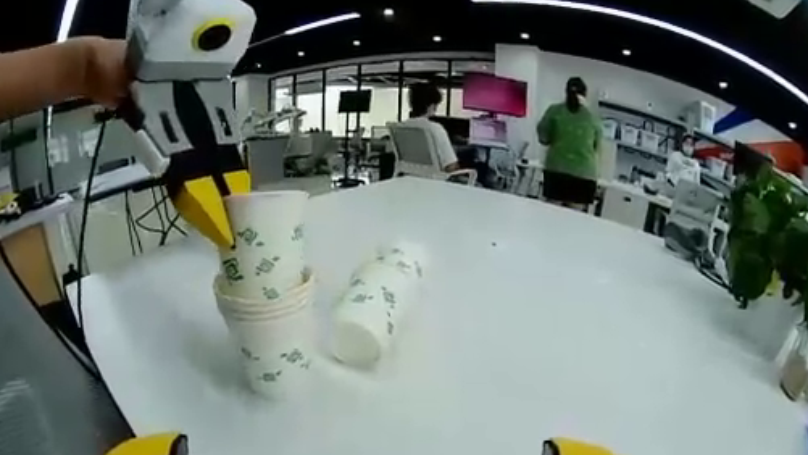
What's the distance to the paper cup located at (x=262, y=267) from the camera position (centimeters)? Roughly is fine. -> Looking through the camera, the paper cup located at (x=262, y=267) is about 21 cm away.
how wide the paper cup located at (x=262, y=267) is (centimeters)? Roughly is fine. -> The width across the paper cup located at (x=262, y=267) works out to 4 cm.
